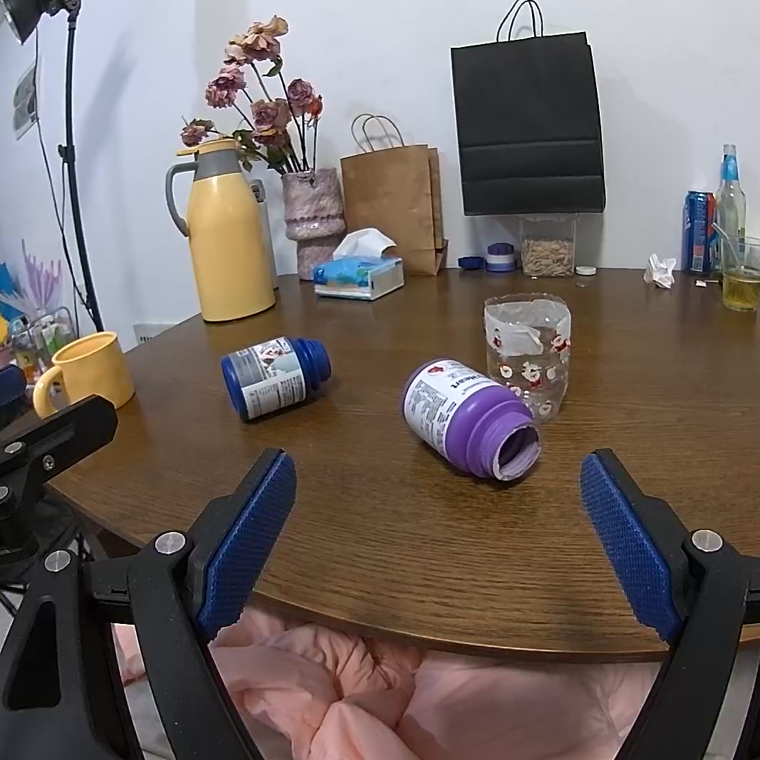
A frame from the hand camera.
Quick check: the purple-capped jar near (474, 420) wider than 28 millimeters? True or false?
True
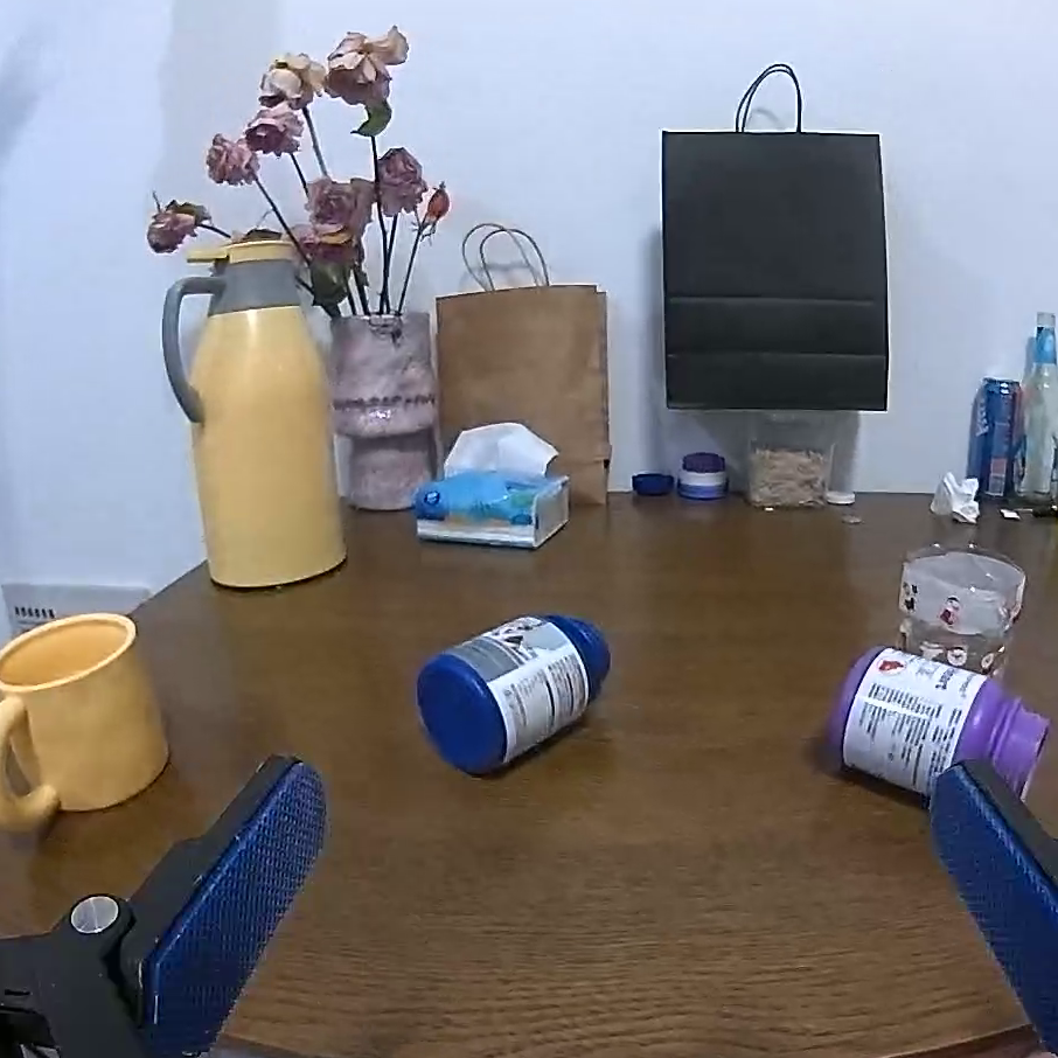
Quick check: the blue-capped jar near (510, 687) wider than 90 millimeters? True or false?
False
